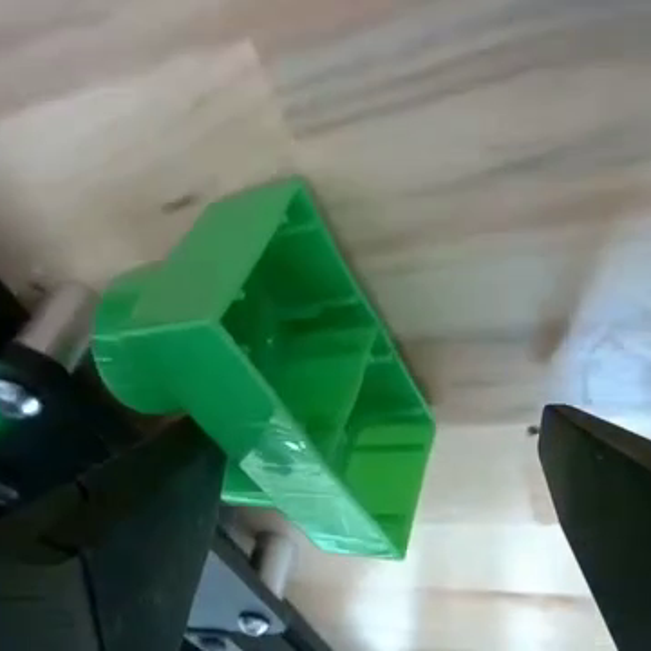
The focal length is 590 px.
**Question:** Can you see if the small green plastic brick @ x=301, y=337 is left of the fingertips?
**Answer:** yes

